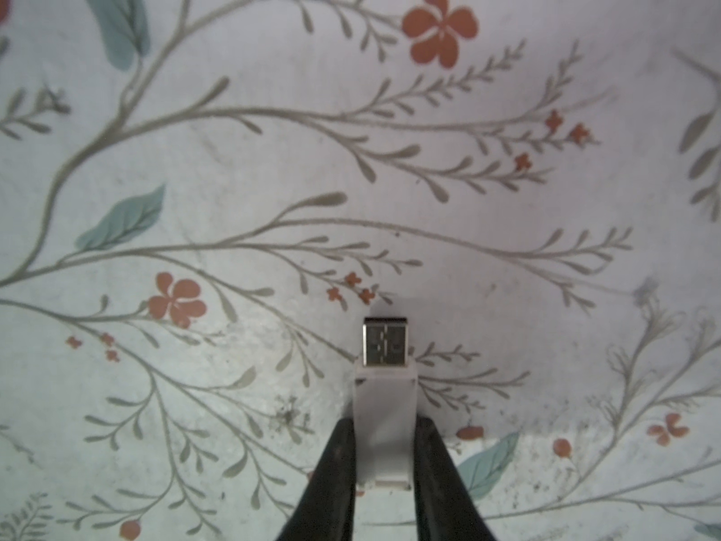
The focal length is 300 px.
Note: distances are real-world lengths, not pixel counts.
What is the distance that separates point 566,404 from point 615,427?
19 millimetres

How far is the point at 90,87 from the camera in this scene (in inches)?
2.86

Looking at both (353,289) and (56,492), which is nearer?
(353,289)

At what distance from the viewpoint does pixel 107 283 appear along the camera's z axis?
0.09 meters

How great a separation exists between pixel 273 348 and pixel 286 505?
61 millimetres

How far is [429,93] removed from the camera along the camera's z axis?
0.07 metres

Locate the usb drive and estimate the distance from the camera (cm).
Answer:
(384,398), 8.5 cm

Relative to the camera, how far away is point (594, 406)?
0.292ft

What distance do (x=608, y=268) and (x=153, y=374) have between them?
0.438ft

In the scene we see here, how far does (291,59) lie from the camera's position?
67mm

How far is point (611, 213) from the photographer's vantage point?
71 millimetres

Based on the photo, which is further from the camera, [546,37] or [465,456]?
[465,456]

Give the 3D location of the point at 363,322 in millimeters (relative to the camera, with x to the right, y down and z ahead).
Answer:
(1, 13, 85)

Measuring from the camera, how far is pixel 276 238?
80mm

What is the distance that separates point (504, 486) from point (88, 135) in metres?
0.15

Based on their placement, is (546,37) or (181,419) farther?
(181,419)

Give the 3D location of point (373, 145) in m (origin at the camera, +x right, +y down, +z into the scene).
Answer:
(0.003, -0.028, 0.071)

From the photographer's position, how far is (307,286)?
8.4cm
